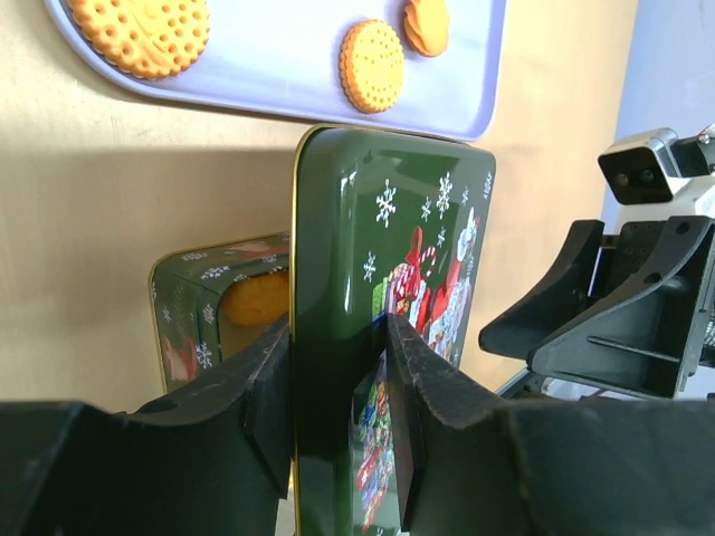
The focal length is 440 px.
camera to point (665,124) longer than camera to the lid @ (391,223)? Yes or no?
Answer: Yes.
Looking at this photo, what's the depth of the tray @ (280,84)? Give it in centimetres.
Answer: Looks like 21.5 centimetres.
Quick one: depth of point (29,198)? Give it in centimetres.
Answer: Around 15.2 centimetres.
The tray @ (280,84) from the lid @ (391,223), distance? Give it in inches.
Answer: Approximately 4.8 inches.
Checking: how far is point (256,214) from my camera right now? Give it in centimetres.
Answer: Depth: 22.2 centimetres.
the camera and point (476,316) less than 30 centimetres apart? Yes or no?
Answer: No.
